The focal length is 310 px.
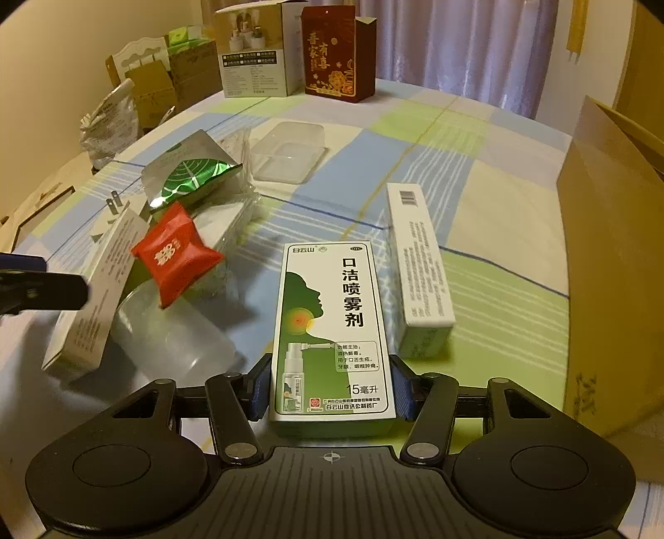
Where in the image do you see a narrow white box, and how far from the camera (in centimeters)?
[417,265], 16.9 centimeters

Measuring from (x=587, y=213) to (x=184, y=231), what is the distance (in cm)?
30.3

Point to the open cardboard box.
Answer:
(614, 249)

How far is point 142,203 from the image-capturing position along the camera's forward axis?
0.24 m

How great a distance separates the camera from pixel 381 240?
0.24 meters

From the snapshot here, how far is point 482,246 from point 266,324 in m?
0.18

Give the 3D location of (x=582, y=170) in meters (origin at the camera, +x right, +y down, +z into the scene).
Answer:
(0.241, -0.111, 0.207)

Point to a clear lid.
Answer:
(174, 332)

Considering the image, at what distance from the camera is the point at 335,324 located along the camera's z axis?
0.451 feet

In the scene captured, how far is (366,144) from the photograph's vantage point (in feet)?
1.11

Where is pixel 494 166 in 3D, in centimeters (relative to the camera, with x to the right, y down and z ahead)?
(19.7, -14.4, 31.3)

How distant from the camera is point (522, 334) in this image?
0.590ft

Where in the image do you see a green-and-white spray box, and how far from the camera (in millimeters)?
[332, 319], 139 millimeters

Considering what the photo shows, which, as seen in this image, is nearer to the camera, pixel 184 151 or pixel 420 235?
pixel 420 235

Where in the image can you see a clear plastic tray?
(291,154)

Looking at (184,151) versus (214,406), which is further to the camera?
(184,151)

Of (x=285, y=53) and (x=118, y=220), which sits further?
(x=285, y=53)

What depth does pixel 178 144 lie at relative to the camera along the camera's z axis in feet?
0.91

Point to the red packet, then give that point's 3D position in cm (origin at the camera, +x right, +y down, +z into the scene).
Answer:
[174,257], at (-8.8, -1.7, 16.3)

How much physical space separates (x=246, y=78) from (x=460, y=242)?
18.29 inches

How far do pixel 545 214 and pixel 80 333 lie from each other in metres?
0.40

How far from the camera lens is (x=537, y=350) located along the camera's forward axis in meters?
0.17

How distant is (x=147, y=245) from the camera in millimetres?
177
